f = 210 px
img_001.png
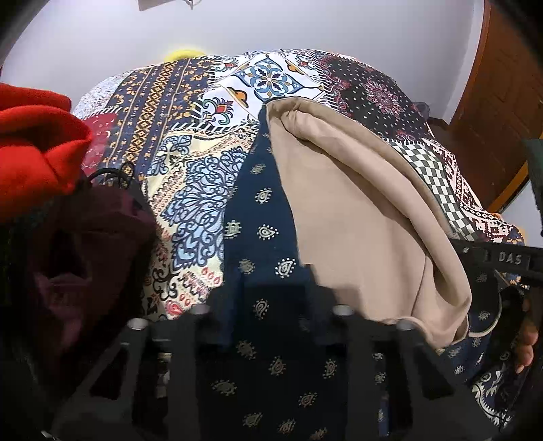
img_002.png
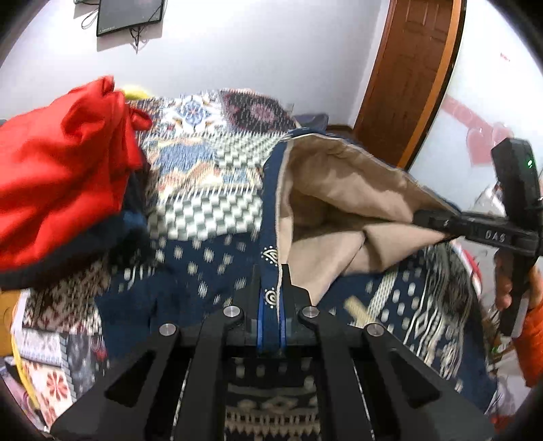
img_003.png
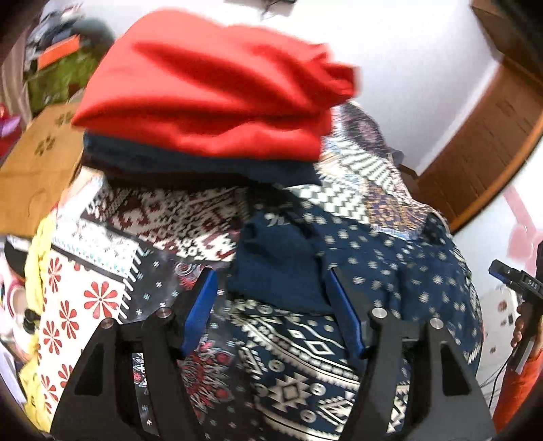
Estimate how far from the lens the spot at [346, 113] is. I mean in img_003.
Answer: 0.625 m
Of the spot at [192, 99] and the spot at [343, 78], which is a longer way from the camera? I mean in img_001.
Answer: the spot at [343, 78]
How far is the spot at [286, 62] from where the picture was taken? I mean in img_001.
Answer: 0.287 m
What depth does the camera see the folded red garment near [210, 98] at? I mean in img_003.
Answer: 0.124 m
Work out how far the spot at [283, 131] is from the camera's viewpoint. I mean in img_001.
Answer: 0.190 m
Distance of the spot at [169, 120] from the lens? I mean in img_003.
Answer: 0.118 m
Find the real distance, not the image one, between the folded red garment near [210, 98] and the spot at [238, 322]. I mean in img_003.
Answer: 0.190 m
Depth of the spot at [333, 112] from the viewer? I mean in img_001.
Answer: 0.187 m
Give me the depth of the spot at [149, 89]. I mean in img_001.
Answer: 0.256 m
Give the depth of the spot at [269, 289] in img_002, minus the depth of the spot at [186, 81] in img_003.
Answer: -0.021 m
